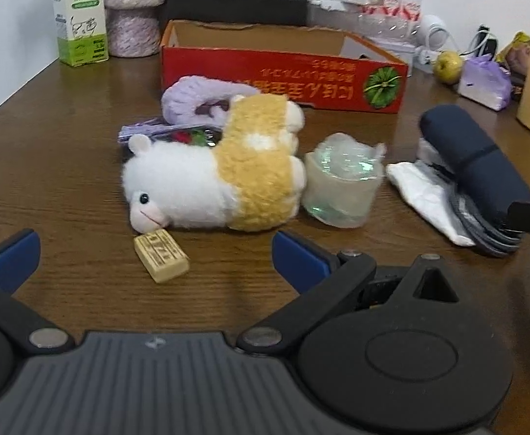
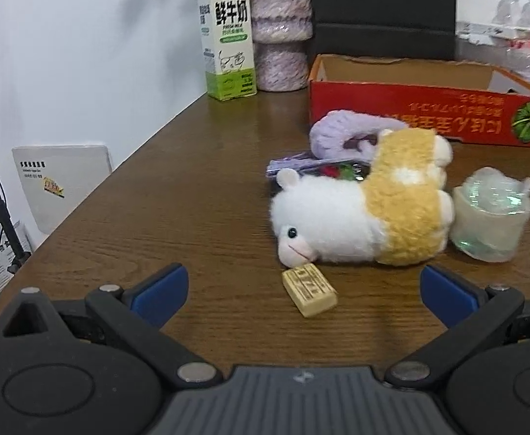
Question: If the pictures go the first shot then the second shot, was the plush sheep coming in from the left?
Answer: yes

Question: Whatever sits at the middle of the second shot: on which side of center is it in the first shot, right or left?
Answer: left

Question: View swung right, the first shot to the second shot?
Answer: no

